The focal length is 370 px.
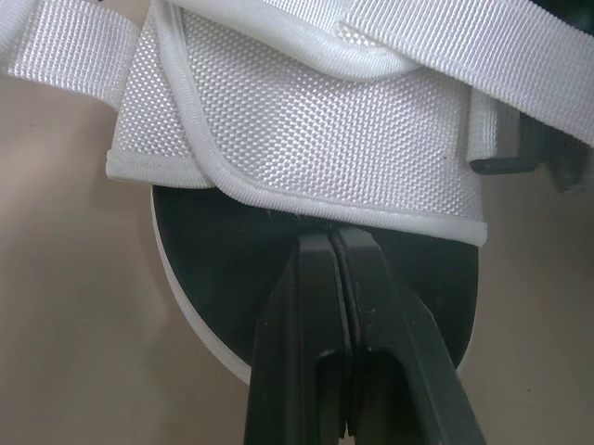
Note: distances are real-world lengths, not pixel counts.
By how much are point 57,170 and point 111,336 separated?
57mm

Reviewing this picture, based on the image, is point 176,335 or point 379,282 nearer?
point 379,282

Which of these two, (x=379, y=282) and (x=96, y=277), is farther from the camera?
(x=96, y=277)

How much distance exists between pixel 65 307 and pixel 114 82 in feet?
0.204

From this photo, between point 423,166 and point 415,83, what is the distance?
2.2cm

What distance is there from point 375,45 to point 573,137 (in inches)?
2.18

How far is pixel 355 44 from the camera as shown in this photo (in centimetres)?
8.2

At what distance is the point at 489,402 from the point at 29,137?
0.159 meters

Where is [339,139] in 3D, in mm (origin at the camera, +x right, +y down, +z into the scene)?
(11, -21, 93)

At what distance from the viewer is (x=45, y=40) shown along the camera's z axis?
0.293 ft

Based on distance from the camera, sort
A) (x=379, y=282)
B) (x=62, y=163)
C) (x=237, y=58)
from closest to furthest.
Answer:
(x=379, y=282) → (x=237, y=58) → (x=62, y=163)

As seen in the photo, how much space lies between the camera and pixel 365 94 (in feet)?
0.297

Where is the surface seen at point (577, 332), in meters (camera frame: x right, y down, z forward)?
(0.081, 0.032, 0.104)

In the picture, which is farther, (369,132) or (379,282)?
(369,132)

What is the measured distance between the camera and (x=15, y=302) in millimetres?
98

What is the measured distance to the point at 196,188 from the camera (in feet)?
0.327

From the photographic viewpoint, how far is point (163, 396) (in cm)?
8.9

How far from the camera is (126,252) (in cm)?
10.3

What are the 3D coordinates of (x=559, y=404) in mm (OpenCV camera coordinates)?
(69, 48, 95)

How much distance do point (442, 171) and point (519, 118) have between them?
22mm

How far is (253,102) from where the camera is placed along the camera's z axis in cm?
8.8

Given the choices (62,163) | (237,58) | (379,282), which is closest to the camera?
(379,282)

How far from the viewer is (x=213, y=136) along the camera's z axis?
0.087 m
